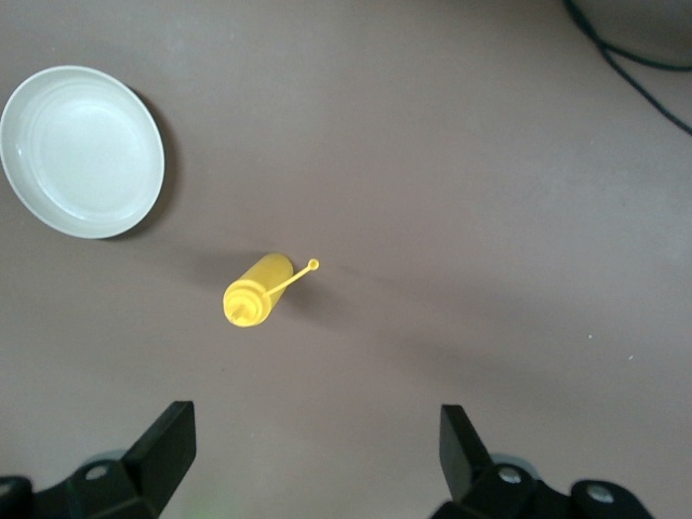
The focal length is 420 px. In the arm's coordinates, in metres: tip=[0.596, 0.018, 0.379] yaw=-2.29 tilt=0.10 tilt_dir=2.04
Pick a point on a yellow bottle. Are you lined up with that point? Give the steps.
Yellow bottle: at (258, 292)
Where the gripper would land: (348, 246)
Error right in the picture ≈ -0.084 m
Error up in the picture ≈ -0.021 m
Picture right, in the arm's axes = (cos(yaw), sin(yaw)) = (cos(-2.29), sin(-2.29)) = (-0.659, -0.752)
Picture up, in the arm's axes = (-sin(yaw), cos(yaw)) = (0.752, -0.659)
Move = error right * picture right + error up * picture up = -0.084 * (-0.659, -0.752) + (-0.021) * (0.752, -0.659) = (0.040, 0.077) m
New position = tip + move = (0.596, 0.018) + (0.040, 0.077) = (0.636, 0.095) m
Distance to move = sqrt(0.040^2 + 0.077^2) = 0.087 m
Lined up (within 0.02 m)? 0.087 >= 0.02, so no
